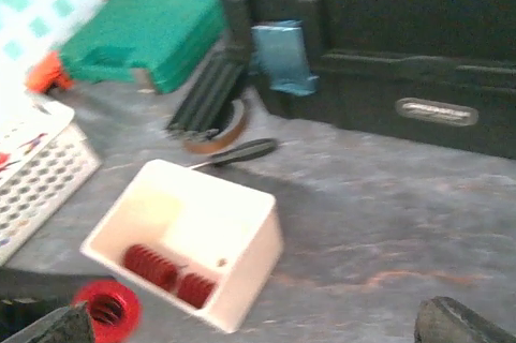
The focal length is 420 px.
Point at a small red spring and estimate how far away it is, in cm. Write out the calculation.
Pixel: (142, 261)
Edges: (125, 251), (176, 280)
Span in the image = √((176 − 125)² + (280 − 251)²) = 59 px
Actual span ≈ 5.7 cm
Depth = focal length × actual span ÷ span in the image = 420 × 5.7 ÷ 59 = 40.6 cm
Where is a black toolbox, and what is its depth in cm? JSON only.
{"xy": [440, 35], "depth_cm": 27.5}
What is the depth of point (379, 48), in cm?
30.9
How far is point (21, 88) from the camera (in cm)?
57.9
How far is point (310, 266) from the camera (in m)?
0.362
